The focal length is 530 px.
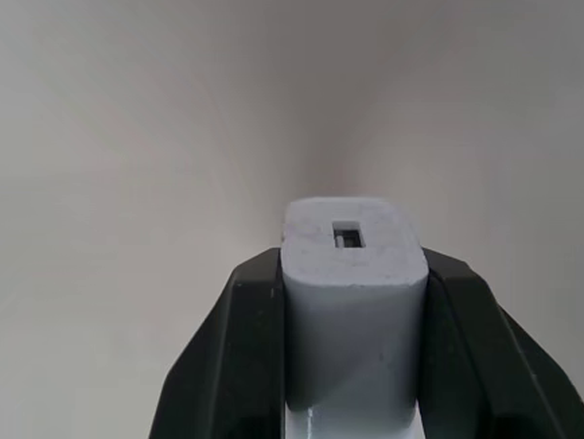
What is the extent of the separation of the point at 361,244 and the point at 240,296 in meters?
0.02

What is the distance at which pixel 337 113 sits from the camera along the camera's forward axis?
5.31 inches

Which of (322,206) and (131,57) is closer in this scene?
(322,206)

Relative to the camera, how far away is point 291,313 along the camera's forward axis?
0.08 meters

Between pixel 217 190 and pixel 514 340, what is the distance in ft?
0.30

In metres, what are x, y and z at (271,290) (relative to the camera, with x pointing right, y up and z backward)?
(-0.003, -0.010, -0.075)

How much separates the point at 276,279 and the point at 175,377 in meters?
0.02

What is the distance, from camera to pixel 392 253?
82 mm

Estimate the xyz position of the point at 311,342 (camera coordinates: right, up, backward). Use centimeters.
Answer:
(0.3, -1.9, -8.0)

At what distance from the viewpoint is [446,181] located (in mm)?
139

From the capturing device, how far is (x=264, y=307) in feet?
0.24

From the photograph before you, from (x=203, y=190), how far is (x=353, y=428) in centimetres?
7.7

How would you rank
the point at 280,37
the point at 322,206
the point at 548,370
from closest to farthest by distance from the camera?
the point at 548,370, the point at 322,206, the point at 280,37

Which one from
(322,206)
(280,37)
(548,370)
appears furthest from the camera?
(280,37)

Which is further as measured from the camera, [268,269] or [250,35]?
[250,35]

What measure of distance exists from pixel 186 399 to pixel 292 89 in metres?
0.09

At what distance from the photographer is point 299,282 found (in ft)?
0.25

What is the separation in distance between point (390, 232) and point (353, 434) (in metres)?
0.03

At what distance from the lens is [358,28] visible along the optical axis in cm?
12.9

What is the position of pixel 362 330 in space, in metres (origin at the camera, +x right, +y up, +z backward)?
(0.010, -0.017, -0.079)

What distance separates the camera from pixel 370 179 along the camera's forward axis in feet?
0.46

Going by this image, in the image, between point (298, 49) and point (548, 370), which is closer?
point (548, 370)

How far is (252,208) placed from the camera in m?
0.14
